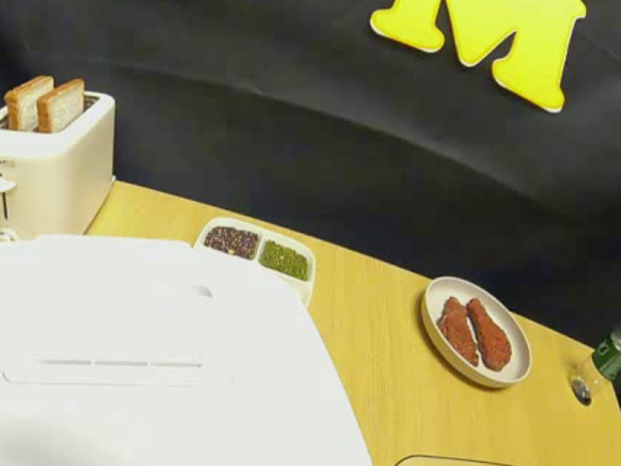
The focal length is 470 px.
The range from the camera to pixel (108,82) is 61.4 cm.
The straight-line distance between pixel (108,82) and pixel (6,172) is 31.8 cm.
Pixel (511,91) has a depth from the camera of 66.6 cm.
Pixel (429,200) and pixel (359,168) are 13.3 cm apart.
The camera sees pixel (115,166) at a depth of 68.2 cm.
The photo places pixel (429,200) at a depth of 75.8 cm.
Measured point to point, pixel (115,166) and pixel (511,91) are 64.8 cm apart.
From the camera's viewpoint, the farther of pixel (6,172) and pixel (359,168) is pixel (359,168).
